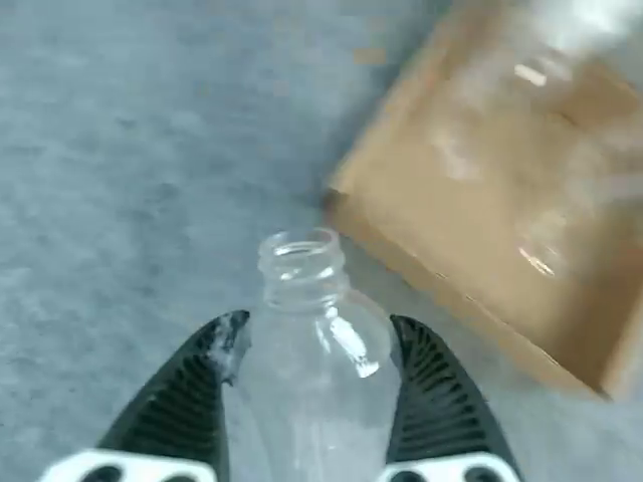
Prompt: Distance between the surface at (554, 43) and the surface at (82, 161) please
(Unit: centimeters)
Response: Approximately 25.8 centimeters.

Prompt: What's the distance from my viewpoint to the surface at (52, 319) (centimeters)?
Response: Maybe 20.8 centimeters.

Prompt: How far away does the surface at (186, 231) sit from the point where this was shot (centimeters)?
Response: It's roughly 22.8 centimeters from the lens.

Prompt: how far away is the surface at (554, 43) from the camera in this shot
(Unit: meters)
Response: Approximately 0.250 meters.

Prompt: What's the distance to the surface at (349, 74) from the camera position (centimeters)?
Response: Maybe 26.5 centimeters.

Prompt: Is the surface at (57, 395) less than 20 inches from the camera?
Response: yep

